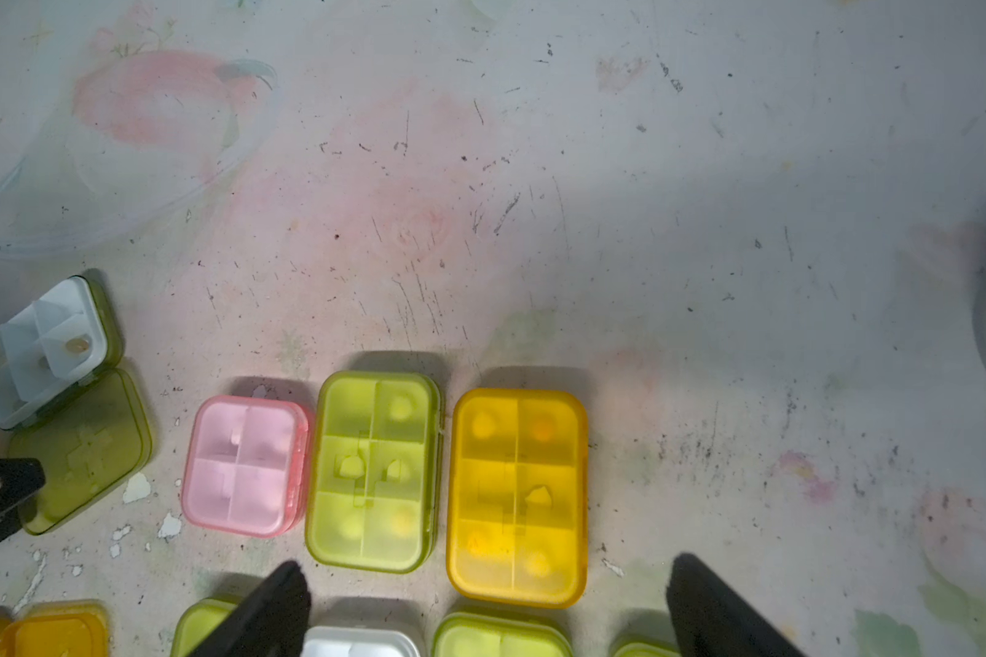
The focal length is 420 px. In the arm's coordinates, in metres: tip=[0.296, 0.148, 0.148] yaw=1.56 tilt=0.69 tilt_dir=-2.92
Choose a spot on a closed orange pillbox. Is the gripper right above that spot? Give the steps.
Closed orange pillbox: at (518, 496)
Going straight down, the gripper lands at: (522, 496)
Gap right in the picture: about -0.002 m
Gap up in the picture: about -0.001 m
Picture right, in the arm's axes = (cos(yaw), sin(yaw)) = (cos(1.56), sin(1.56)) = (0.011, 1.000)
Picture up, in the arm's axes = (-sin(yaw), cos(yaw)) = (-1.000, 0.011)
Move = gap right * picture right + gap up * picture up = -0.002 * (0.011, 1.000) + (-0.001) * (-1.000, 0.011) = (0.001, -0.002) m
Goal = tip + move = (0.296, 0.148) + (0.001, -0.002) = (0.297, 0.146) m
Distance to move = sqrt(0.001^2 + (-0.002)^2) = 0.002 m
Lined up (within 0.02 m)? 0.002 < 0.02, so yes
